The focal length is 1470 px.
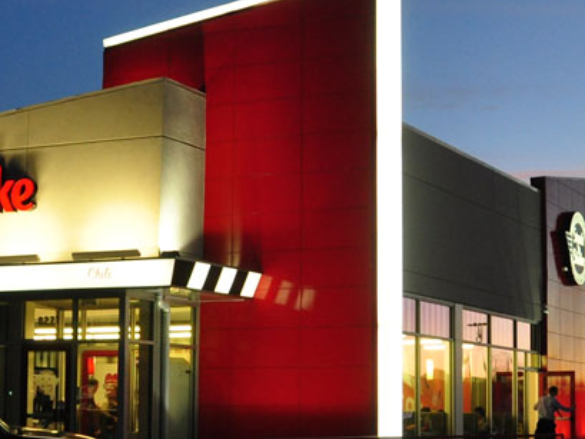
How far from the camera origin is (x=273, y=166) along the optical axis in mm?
25631

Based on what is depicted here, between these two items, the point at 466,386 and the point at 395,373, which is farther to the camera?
the point at 466,386

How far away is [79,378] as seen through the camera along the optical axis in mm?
24527

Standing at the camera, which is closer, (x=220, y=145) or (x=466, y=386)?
(x=220, y=145)

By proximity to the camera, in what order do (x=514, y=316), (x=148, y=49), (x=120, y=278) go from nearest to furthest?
(x=120, y=278), (x=148, y=49), (x=514, y=316)

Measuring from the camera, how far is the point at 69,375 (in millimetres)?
24546

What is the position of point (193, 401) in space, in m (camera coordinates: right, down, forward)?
(-1.75, 3.22, 25.97)

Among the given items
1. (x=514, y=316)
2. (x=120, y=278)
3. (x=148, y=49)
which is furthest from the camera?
(x=514, y=316)

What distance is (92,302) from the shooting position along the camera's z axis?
2457cm

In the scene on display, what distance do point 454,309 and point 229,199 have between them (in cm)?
698

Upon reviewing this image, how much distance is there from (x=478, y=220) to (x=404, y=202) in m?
4.92

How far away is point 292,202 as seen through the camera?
1006 inches

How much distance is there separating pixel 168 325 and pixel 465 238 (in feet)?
29.0

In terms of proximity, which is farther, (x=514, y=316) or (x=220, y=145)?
(x=514, y=316)

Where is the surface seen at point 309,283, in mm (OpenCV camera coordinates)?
(299, 1118, 25444)

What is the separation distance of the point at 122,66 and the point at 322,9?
451cm

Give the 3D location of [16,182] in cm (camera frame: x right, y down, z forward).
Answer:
(-481, -64, 2564)

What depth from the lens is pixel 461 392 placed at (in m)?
30.8

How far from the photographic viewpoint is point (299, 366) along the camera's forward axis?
83.4 feet

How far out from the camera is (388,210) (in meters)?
25.2

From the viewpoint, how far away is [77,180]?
989 inches

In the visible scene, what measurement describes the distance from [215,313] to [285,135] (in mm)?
3428

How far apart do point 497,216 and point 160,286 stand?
12.9 metres
